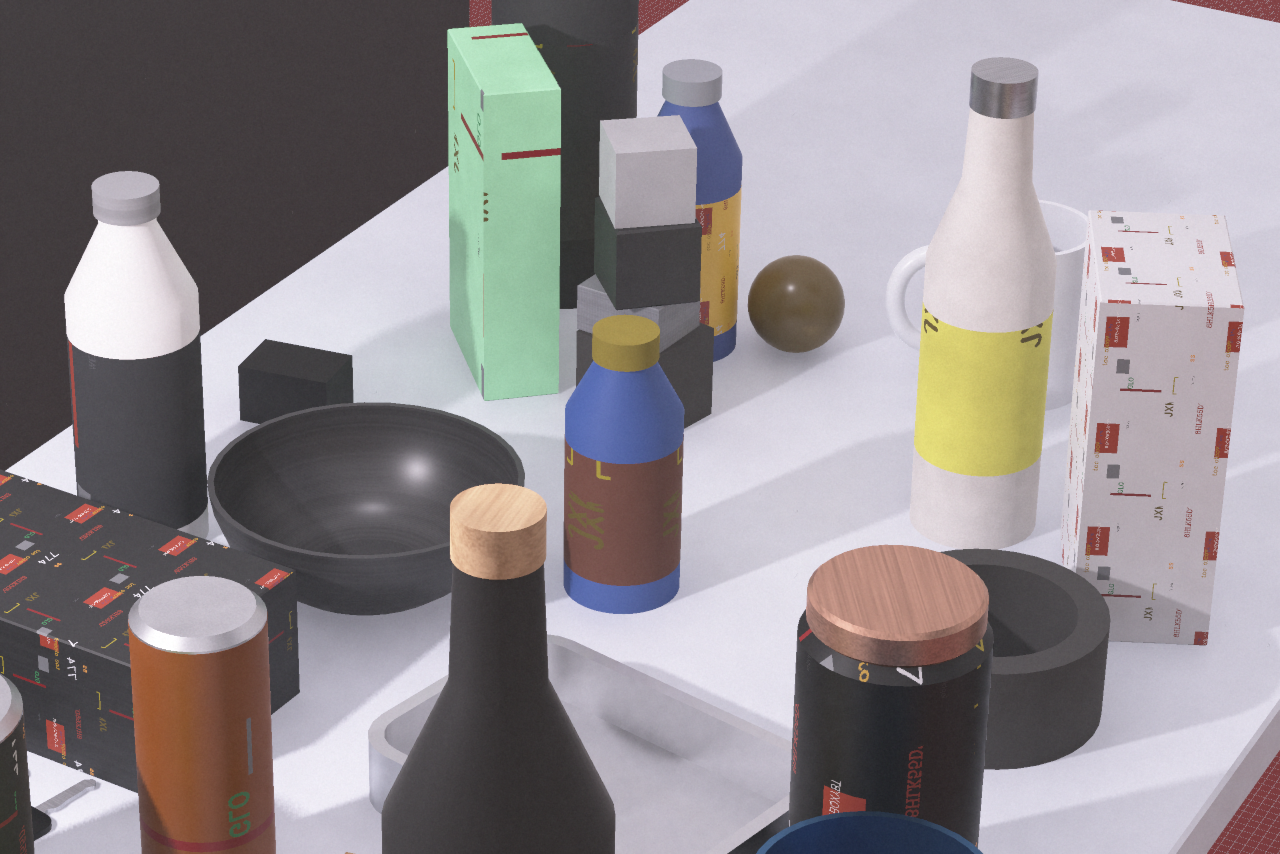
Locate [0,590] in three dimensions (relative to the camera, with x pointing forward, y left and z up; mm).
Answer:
(1517, 270, -69)

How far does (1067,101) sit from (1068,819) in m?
0.753

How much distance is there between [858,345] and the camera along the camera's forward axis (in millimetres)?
1868

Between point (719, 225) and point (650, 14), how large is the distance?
269.2cm

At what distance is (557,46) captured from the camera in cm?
182.7

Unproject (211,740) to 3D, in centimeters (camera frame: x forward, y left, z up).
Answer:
(137.4, 16.4, -12.0)

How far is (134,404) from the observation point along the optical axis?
1.622 meters

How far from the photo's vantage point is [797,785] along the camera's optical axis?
1.393 metres

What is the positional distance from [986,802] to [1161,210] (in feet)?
1.982

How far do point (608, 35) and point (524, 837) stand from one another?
772mm

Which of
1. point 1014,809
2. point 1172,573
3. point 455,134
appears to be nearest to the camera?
point 1014,809

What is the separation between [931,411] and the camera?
1665 mm

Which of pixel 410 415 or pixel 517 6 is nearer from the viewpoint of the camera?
pixel 410 415

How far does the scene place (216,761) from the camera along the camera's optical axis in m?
1.379

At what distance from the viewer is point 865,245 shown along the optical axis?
6.473 feet

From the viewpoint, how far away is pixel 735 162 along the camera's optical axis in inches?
71.10

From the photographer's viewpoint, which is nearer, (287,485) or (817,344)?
(287,485)
